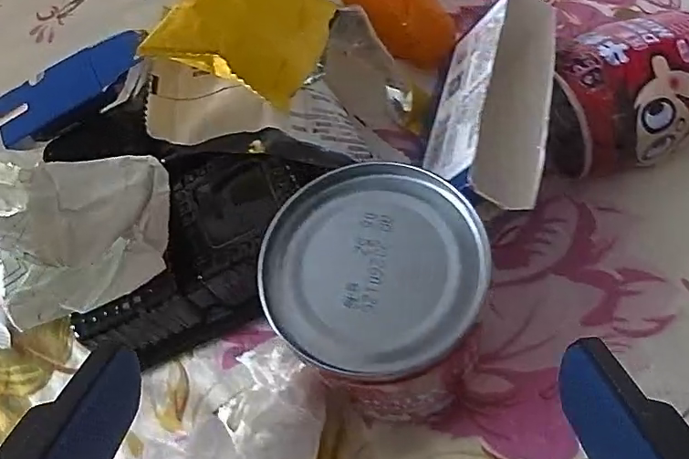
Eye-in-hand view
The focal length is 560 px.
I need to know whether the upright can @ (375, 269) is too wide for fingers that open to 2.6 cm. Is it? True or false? true
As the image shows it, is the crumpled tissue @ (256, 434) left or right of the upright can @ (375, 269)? left
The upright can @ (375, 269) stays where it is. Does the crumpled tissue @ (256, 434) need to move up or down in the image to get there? up
